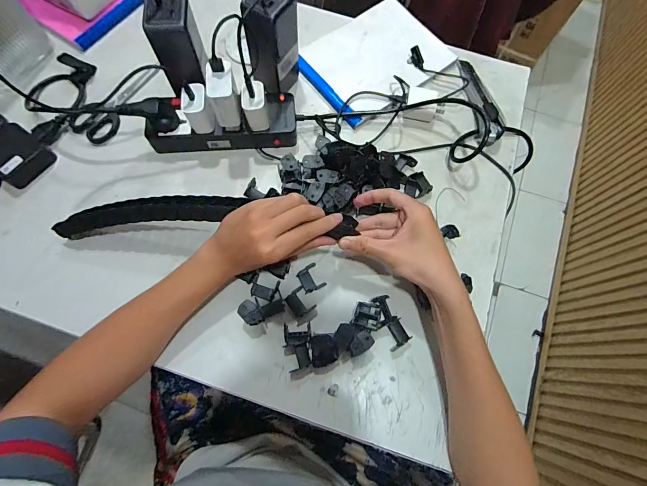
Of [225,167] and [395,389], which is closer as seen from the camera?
[395,389]

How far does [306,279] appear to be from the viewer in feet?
1.41

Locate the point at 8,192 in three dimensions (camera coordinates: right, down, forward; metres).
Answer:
(-0.430, -0.068, 0.468)

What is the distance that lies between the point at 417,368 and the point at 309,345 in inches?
5.29

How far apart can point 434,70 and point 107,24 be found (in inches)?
21.55

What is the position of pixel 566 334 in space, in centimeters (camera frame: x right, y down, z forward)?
(83.1, 31.3, 117.4)

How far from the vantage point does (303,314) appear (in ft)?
1.38

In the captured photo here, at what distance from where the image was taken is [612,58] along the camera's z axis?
165.9cm

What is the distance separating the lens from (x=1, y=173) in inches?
17.68

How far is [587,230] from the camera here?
4.197 feet

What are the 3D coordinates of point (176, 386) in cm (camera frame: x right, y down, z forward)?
(-25.4, 24.9, 59.3)

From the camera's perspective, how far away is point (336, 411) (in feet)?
1.29

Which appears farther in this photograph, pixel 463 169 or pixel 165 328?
pixel 463 169

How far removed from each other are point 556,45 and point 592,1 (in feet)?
1.22

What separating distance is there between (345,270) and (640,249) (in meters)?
1.06

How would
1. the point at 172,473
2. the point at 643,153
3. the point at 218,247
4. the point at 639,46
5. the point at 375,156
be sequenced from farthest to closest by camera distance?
the point at 639,46
the point at 643,153
the point at 172,473
the point at 375,156
the point at 218,247

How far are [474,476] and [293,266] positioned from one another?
295 mm

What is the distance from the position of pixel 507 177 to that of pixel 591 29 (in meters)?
2.08

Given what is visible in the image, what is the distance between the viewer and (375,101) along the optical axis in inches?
20.76

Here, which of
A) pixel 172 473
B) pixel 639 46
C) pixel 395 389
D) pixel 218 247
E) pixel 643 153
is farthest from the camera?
pixel 639 46

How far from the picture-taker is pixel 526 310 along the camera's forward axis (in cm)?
129.9

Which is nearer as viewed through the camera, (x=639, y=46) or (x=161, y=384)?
(x=161, y=384)

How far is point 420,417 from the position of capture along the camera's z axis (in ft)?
1.30
